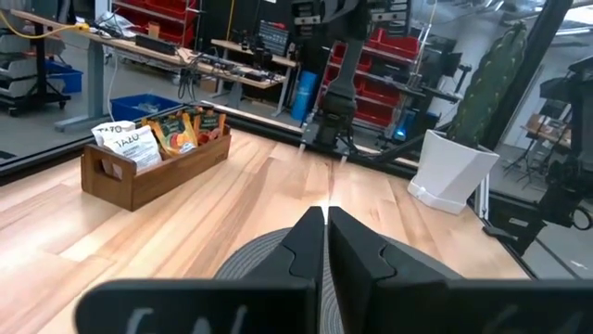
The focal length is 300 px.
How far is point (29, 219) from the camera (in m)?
0.312
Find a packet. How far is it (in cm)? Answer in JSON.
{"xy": [134, 144], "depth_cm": 39.0}
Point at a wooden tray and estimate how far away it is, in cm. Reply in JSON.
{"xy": [131, 191], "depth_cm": 35.7}
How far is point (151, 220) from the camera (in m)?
0.361
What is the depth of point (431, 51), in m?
4.001
